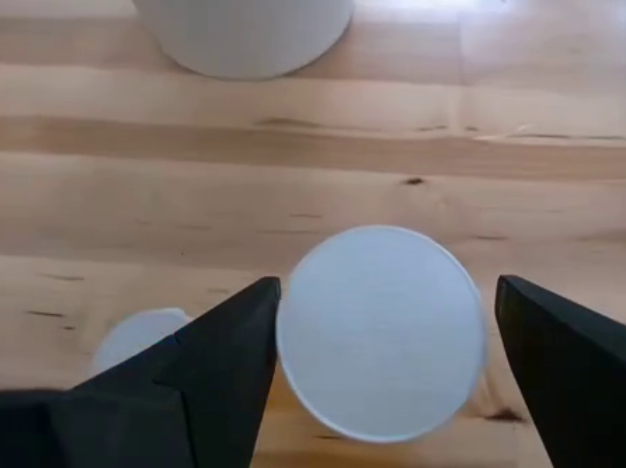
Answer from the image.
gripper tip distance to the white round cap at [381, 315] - 0.6 inches.
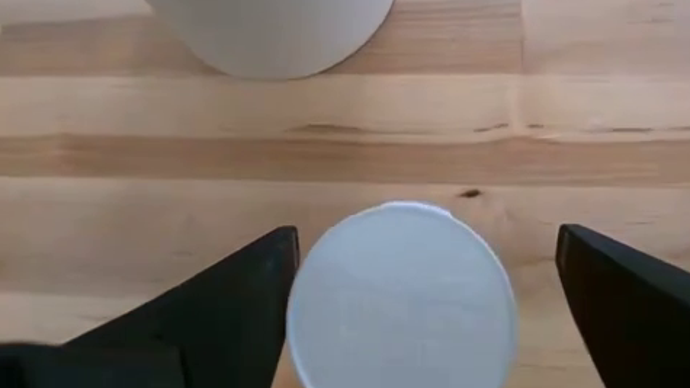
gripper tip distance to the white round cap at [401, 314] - 0.7 inches.
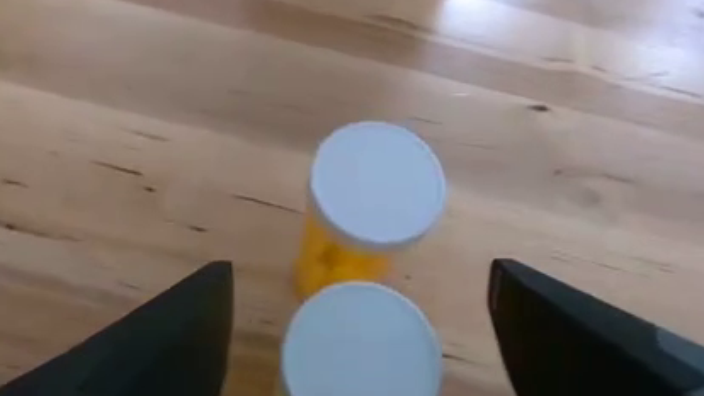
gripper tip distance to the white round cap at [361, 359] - 0.9 inches.
